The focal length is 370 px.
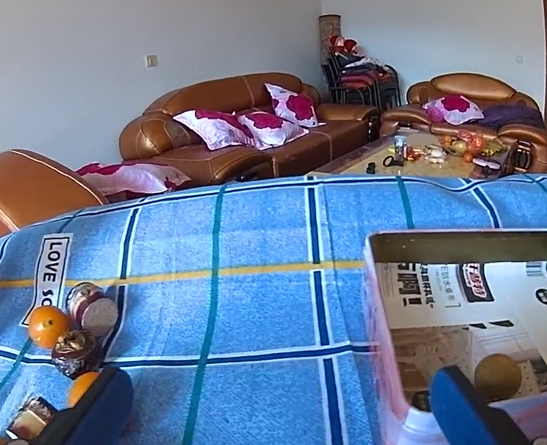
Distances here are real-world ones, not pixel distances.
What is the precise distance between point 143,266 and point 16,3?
7.630 ft

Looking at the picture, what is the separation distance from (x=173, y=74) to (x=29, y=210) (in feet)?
6.820

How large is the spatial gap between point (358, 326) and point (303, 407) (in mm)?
74

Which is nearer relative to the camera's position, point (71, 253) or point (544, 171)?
point (71, 253)

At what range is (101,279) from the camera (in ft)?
0.934

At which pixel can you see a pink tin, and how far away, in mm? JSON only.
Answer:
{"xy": [472, 235], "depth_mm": 242}

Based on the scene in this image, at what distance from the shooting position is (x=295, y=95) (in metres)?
3.076

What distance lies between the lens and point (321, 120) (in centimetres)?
320.5

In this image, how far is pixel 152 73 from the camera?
2.453m

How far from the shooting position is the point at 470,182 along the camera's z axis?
31.8cm

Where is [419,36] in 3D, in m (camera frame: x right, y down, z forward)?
(1.596, -2.127, 3.548)

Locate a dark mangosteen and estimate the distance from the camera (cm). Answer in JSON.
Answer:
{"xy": [77, 352], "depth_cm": 21.0}

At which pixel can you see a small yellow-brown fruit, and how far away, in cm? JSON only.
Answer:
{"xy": [497, 375], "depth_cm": 15.4}

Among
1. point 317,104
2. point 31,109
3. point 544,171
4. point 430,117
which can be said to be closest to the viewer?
point 31,109

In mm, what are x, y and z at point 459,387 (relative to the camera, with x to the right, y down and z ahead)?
(53, 46, 88)

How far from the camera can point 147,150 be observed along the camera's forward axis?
7.246 ft

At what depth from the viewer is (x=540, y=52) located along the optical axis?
2.861m

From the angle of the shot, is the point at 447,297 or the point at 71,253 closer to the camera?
the point at 447,297

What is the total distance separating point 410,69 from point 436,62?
318mm

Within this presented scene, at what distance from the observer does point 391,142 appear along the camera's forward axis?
199.7 cm
